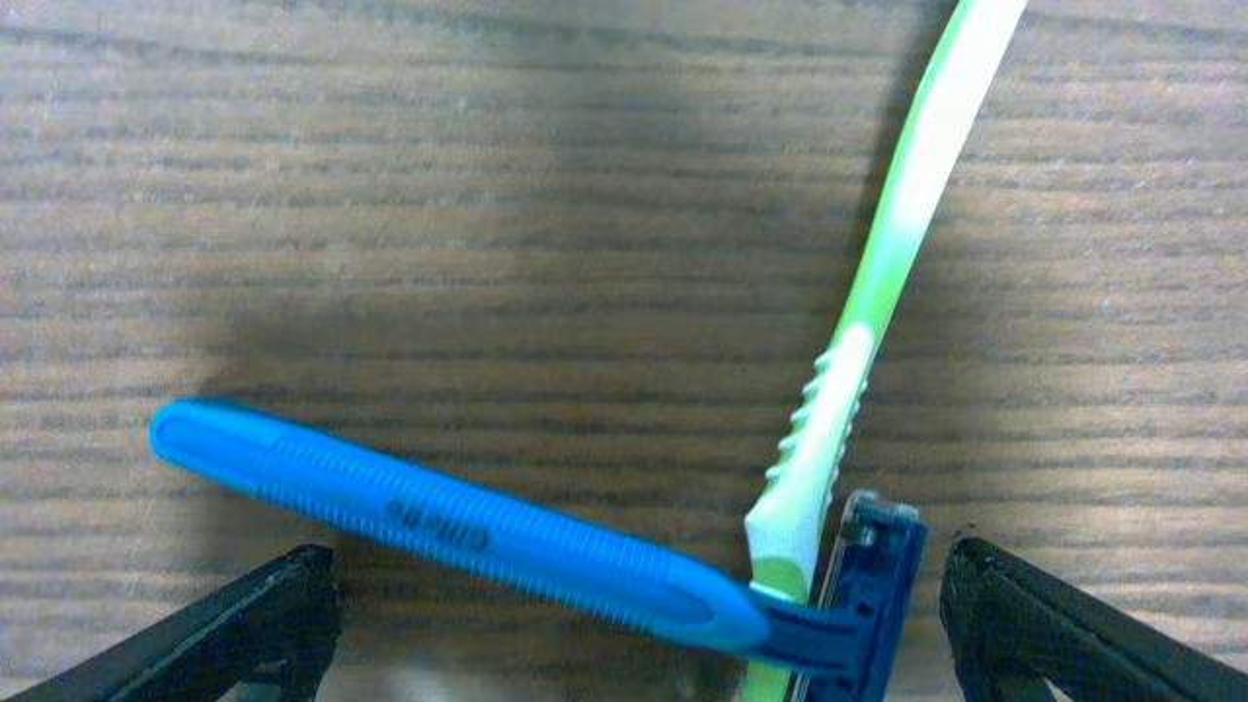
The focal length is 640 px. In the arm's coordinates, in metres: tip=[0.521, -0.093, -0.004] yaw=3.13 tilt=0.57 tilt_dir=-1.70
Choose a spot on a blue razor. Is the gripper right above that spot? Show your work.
Blue razor: at (383, 498)
Spot straight below the gripper: (623, 576)
Offset right in the picture ≈ -0.034 m
Offset up in the picture ≈ 0.012 m
Picture right, in the arm's axes = (cos(yaw), sin(yaw)) = (cos(3.13), sin(3.13)) = (-1.000, 0.012)
Picture up, in the arm's axes = (-sin(yaw), cos(yaw)) = (-0.012, -1.000)
Move = offset right * picture right + offset up * picture up = -0.034 * (-1.000, 0.012) + 0.012 * (-0.012, -1.000) = (0.034, -0.012) m
Target = tip + move = (0.521, -0.093) + (0.034, -0.012) = (0.555, -0.105) m
Length of the move = sqrt(0.034^2 + (-0.012)^2) = 0.036 m
Lined up (within 0.02 m)? 0.036 >= 0.02, so no
